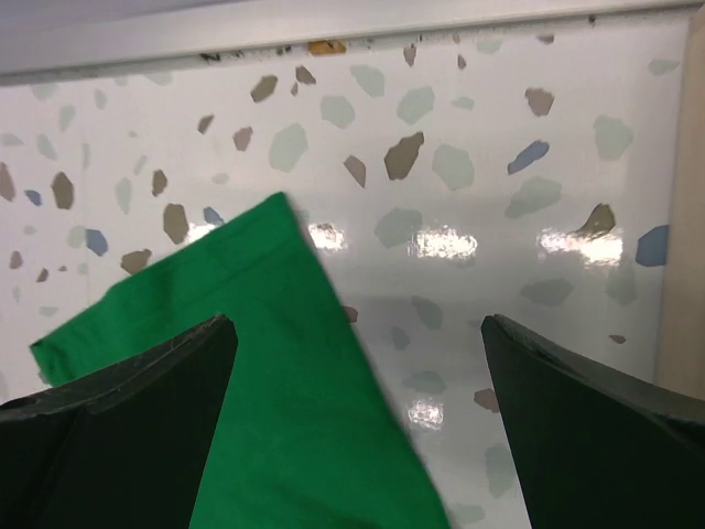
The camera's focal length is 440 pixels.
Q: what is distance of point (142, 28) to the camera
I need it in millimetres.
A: 198 mm
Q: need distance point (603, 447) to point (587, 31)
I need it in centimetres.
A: 14.0 cm
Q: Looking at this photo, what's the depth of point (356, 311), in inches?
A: 7.2 in
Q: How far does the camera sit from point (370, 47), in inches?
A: 6.7 in
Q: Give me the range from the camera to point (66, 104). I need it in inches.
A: 8.4 in
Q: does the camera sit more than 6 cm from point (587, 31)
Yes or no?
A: Yes
